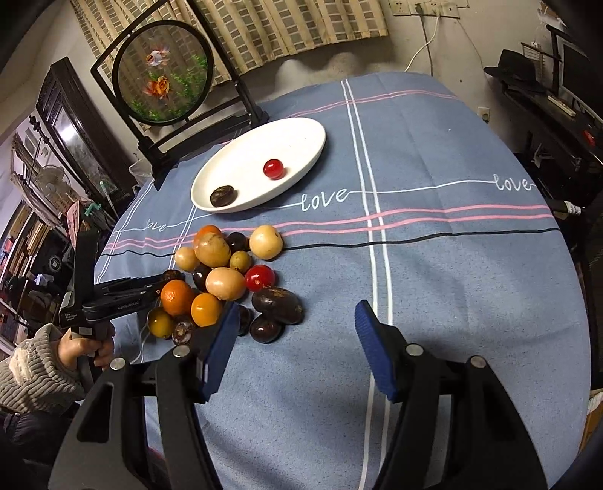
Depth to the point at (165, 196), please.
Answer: 20 in.
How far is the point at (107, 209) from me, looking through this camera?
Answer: 58 in.
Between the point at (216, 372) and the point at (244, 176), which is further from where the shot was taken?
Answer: The point at (244, 176).
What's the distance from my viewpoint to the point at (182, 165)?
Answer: 22 in.
